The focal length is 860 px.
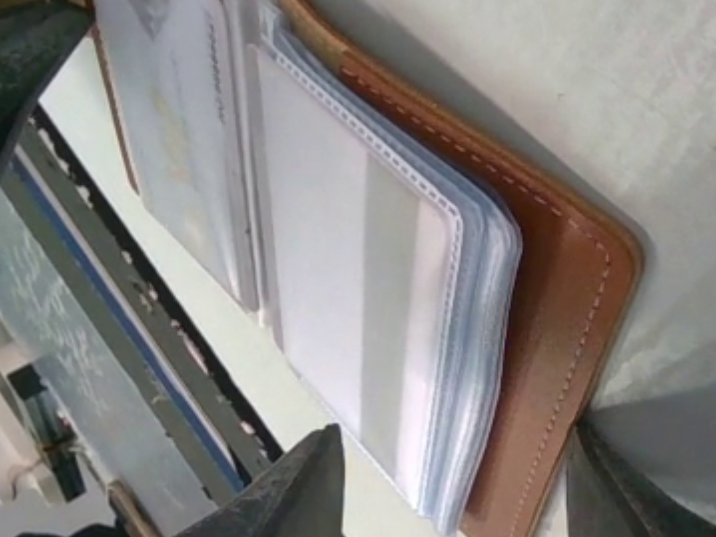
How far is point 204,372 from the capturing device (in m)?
0.328

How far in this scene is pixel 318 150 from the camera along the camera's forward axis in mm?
151

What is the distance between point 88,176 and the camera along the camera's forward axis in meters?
0.338

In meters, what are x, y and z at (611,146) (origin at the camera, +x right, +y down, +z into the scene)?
(0.033, -0.016, 0.110)

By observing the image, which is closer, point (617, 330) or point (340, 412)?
point (617, 330)

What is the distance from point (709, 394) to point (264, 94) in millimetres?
95

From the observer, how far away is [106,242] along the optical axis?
35.7cm

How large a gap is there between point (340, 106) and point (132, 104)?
4.08 inches

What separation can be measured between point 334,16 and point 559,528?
10.4 centimetres

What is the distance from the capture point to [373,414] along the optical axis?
184mm

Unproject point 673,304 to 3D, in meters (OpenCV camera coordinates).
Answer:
(0.043, 0.005, 0.112)

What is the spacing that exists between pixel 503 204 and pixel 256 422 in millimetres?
206

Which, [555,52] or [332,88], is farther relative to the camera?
[332,88]

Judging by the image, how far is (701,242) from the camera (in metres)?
0.103

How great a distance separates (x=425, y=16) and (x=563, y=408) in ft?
0.212

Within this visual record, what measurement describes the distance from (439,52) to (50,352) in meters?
0.587

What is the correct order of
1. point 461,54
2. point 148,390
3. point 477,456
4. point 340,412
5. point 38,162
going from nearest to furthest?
1. point 461,54
2. point 477,456
3. point 340,412
4. point 38,162
5. point 148,390

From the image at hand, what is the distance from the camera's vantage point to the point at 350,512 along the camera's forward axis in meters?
0.273

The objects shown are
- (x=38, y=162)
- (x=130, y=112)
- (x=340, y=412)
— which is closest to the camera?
(x=340, y=412)

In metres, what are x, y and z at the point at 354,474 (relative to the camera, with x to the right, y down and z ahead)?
(-0.001, 0.061, 0.252)

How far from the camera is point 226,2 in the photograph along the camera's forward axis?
0.529 feet

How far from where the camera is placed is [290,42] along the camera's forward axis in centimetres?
14.9

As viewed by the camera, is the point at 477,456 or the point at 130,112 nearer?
the point at 477,456
